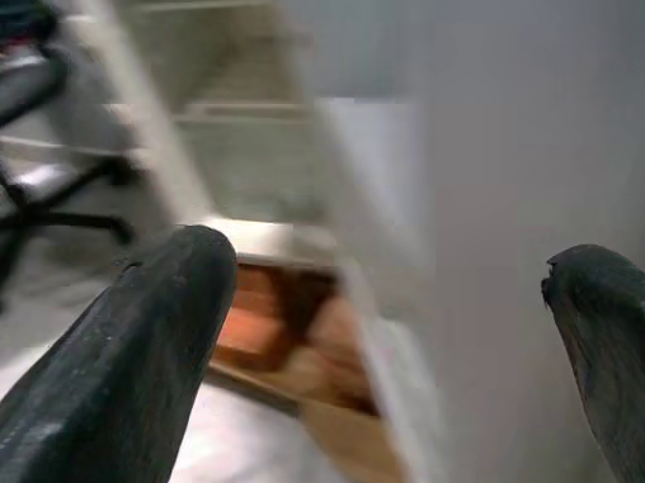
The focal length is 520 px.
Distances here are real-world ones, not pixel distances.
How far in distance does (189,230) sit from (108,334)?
0.105ft

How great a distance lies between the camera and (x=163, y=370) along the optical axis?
0.235 ft

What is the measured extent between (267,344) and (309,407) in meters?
0.16

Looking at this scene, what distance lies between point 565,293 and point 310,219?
819 mm

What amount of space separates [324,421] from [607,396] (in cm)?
81.3

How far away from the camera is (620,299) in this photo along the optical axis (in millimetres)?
74

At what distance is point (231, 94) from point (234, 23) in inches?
6.95

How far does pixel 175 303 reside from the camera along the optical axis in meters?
0.08

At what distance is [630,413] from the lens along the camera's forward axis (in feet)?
0.24

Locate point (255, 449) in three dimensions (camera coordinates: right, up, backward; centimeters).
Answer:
(-11.3, -35.6, -88.4)

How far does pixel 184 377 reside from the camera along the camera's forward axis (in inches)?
3.08

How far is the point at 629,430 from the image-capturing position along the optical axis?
7.3cm

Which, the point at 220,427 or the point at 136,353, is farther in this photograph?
the point at 220,427

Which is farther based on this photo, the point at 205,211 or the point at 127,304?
the point at 205,211

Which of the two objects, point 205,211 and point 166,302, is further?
point 205,211

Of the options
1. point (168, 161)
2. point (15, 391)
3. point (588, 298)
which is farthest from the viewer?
point (168, 161)

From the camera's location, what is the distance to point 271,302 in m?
0.97

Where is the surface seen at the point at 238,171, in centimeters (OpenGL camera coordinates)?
(-14.5, 12.2, -89.3)

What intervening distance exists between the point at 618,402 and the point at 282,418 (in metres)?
0.89

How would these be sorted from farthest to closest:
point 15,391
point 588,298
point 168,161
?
point 168,161, point 588,298, point 15,391

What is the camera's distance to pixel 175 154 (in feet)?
2.83

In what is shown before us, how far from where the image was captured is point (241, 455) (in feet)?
2.88

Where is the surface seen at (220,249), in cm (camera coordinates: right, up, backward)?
(-1.8, -0.1, -9.4)
